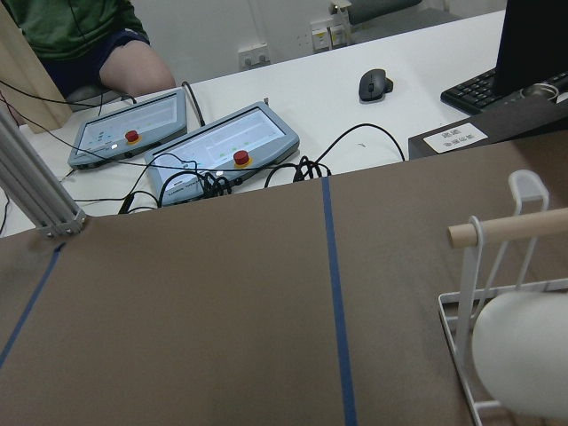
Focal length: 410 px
| the mouse est. width (cm) | 7 |
